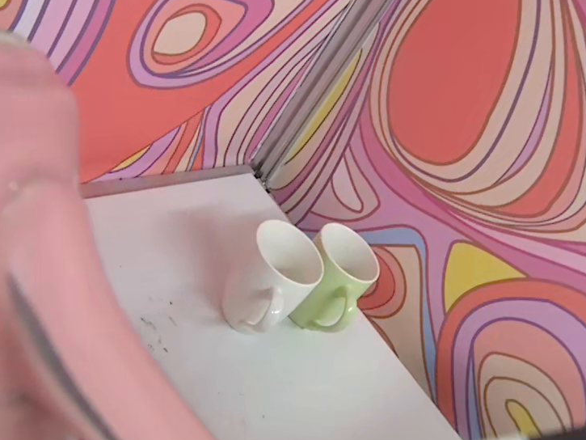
### From the camera, how far is the surface at (130, 161), in millimeters?
about 666 mm

### Find the distance between the surface at (415, 216) and the surface at (278, 61). Report lengths in millimeters.
about 272 mm

### How far apart are the surface at (130, 161) and the surface at (491, 97) in real space, point to point, in millimeters?
about 451 mm

### Can you tell how far the surface at (278, 61) is from the camera, in millimeters?
about 726 mm

### The surface at (415, 216) — depth, in millimeters?
about 751 mm

### Let me check the distance from the surface at (454, 395) to the surface at (453, 365). Report lengths in millimeters.
about 40 mm

